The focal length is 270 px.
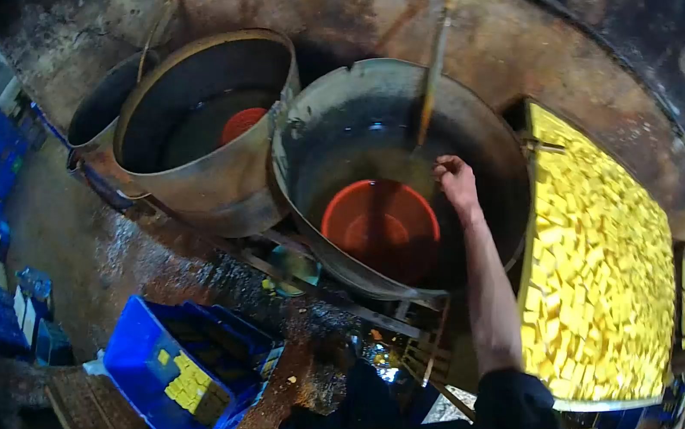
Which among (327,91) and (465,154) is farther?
(465,154)

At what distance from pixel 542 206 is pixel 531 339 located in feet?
1.232

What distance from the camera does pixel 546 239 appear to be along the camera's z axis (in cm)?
57.1

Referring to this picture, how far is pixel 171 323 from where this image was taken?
2.157 feet

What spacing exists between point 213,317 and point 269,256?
53.8 centimetres

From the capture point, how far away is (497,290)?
1.078 ft

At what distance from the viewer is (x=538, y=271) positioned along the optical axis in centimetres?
53.2

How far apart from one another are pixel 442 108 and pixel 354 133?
30.0cm

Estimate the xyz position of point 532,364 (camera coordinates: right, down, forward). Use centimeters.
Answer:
(44.8, 35.8, 43.6)

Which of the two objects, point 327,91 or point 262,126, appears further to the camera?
point 327,91

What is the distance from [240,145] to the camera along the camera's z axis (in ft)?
1.669

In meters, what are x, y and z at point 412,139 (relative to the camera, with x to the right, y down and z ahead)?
(0.248, -0.268, 0.899)

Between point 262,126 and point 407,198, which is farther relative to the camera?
point 407,198

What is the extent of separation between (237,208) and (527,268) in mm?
782

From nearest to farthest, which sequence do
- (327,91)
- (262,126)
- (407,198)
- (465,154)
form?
(262,126) < (327,91) < (407,198) < (465,154)

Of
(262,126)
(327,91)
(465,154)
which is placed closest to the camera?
(262,126)

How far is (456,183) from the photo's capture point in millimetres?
426

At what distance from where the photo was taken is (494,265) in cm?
34.8

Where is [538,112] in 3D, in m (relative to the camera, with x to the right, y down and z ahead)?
(0.721, -0.383, 0.735)

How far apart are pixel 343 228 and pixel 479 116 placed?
0.503 metres

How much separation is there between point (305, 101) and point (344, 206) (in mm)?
296

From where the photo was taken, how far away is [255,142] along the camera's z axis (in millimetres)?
532

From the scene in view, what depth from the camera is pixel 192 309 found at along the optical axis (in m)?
0.829
